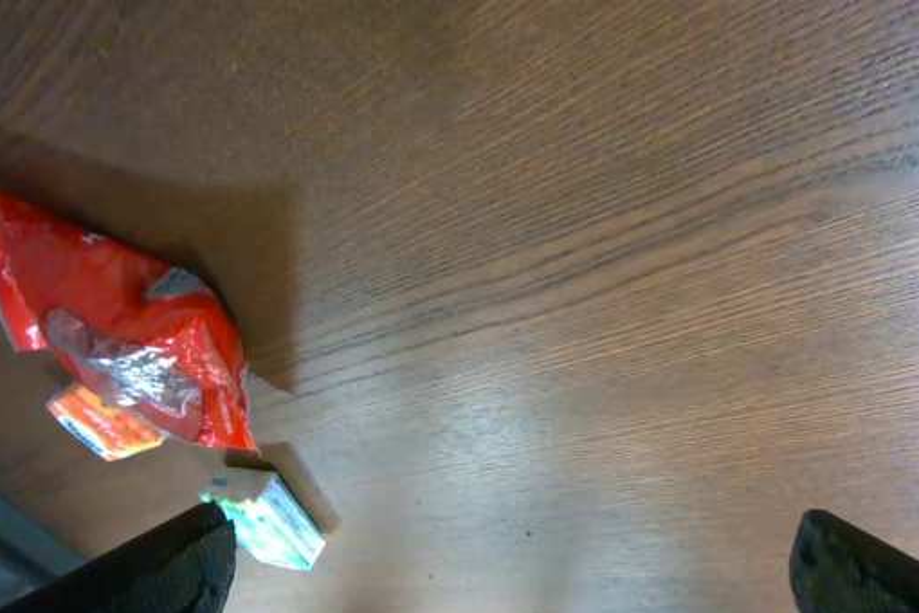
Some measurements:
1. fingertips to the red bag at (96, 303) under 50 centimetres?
Yep
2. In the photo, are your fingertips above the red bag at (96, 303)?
Nope
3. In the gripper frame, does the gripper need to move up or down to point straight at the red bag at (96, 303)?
Down
